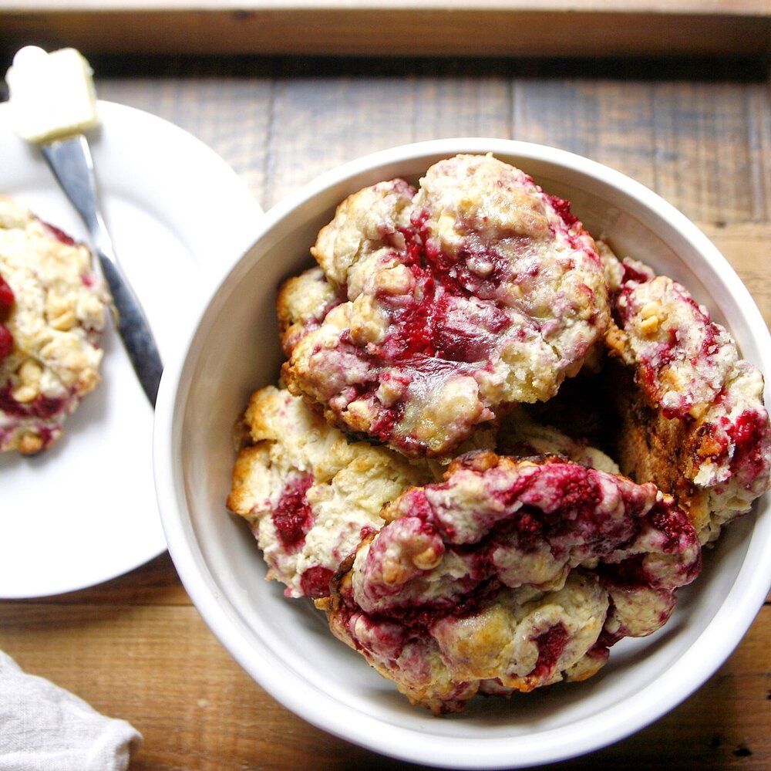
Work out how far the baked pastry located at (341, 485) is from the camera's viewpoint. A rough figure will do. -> The camera is 11in from the baked pastry located at (341, 485).
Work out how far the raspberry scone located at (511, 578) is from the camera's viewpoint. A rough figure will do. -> The camera is 10in from the raspberry scone located at (511, 578).
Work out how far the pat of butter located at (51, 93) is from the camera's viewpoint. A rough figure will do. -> The camera is 15in from the pat of butter located at (51, 93).
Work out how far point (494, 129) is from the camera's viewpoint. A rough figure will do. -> The camera is 16in from point (494, 129).
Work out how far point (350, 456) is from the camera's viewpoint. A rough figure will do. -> The camera is 12in from point (350, 456).
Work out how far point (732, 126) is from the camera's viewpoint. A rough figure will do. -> The camera is 15in from point (732, 126).
